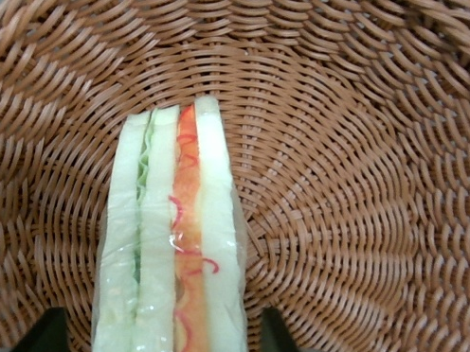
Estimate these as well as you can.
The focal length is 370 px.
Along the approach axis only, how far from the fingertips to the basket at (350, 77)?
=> Roughly 4.7 cm
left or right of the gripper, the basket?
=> Right
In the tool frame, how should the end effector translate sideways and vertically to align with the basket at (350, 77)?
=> 9.4 cm right, then 11.1 cm up
